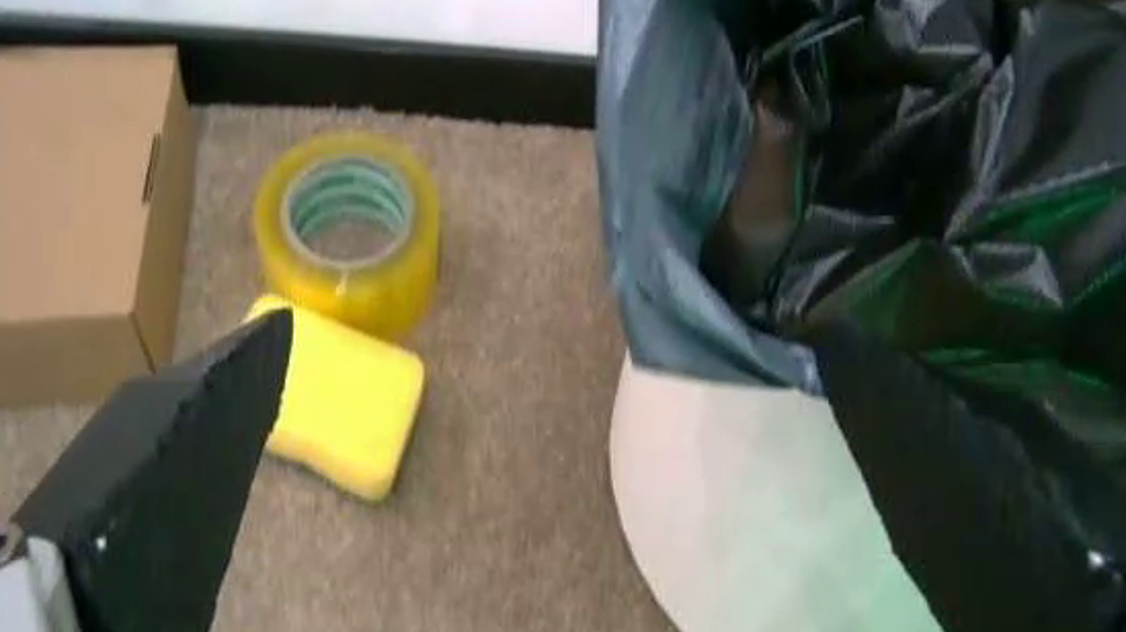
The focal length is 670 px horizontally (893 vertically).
> Planning a pinch grasp on the yellow tape roll at <343, 175>: how wide is it in centimetres? Tell me briefly.
The yellow tape roll at <343, 175>: about 12 centimeters.
> Is the yellow tape roll at <343, 175> nearer the camera than the yellow sponge, or is it the reverse? Answer in a sentence.
The yellow sponge sits closer.
